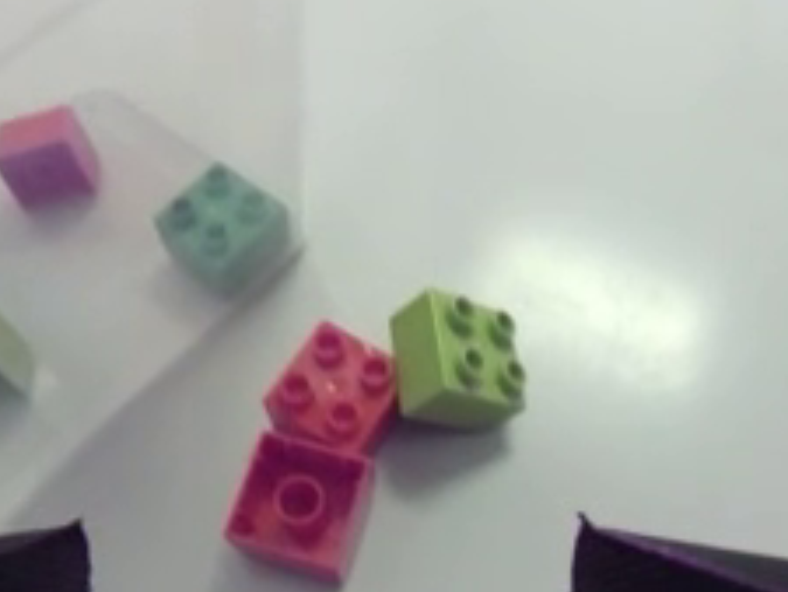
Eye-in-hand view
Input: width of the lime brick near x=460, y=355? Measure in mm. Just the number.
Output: 35
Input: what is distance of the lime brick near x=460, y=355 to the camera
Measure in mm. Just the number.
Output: 207
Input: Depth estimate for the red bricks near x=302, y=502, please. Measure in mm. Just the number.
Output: 213
